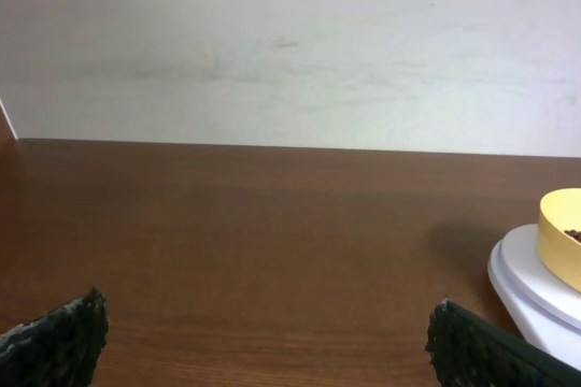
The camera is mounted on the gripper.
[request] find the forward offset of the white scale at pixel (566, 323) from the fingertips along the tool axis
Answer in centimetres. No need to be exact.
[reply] Around 13 centimetres.
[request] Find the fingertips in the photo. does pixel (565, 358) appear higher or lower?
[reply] Lower.
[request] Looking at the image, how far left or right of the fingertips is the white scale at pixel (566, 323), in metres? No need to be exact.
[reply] Right by 0.23 metres.
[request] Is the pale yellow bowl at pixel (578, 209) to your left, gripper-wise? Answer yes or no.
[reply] No.
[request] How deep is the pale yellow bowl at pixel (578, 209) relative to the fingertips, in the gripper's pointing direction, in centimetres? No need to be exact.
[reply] Around 21 centimetres.
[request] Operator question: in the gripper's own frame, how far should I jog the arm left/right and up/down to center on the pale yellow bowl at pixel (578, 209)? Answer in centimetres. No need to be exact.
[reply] Right by 28 centimetres / down by 8 centimetres.
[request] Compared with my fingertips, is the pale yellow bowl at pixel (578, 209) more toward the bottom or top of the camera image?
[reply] Top.
